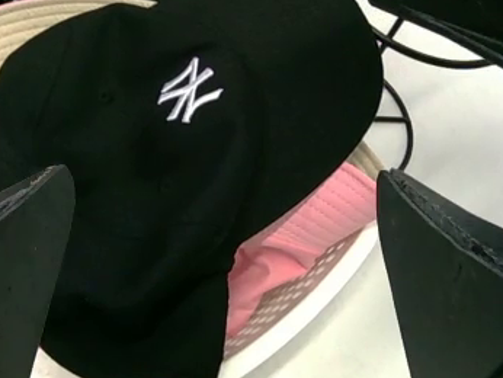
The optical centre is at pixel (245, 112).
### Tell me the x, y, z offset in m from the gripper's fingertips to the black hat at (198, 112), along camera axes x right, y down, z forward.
(-0.020, -0.017, 0.153)

